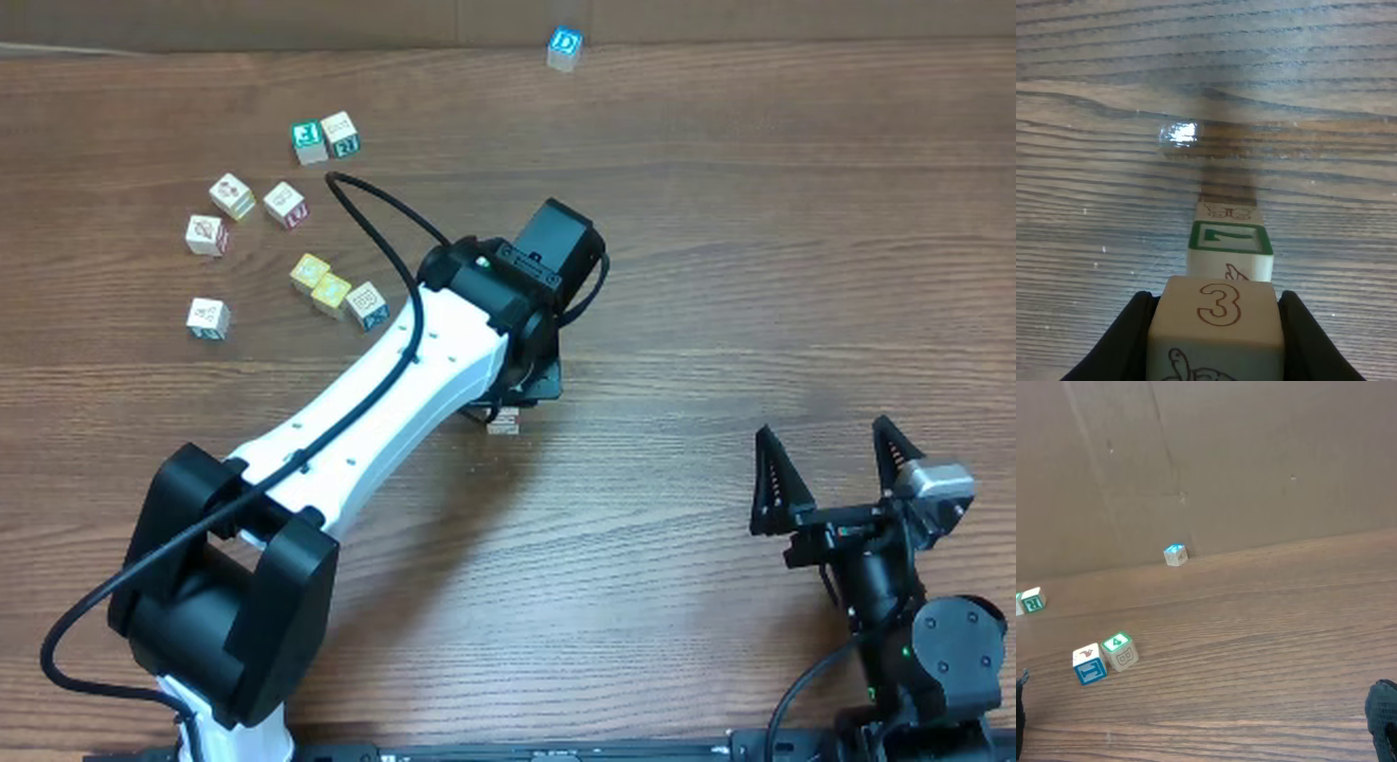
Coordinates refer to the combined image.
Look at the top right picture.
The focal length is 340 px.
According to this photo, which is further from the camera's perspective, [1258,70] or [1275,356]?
[1258,70]

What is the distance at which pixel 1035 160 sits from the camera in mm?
171

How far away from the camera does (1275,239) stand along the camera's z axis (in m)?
0.178

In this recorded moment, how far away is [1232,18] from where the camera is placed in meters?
0.152

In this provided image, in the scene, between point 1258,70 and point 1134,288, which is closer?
point 1258,70

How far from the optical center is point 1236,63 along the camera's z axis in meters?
0.156

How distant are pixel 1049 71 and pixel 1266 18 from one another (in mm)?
102

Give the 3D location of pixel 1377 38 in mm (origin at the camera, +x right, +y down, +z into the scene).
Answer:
(76, -67, 152)

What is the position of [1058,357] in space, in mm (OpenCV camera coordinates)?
(-87, 98, 201)

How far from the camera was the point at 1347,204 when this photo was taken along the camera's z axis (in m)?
0.172

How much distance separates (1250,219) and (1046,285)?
0.121 meters

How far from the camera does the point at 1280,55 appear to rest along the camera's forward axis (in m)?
0.155

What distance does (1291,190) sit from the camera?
0.171 metres

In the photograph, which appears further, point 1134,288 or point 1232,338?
point 1134,288

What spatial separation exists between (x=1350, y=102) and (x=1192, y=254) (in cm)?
10.4

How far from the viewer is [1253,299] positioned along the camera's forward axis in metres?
0.088

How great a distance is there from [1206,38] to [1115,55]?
4.2cm
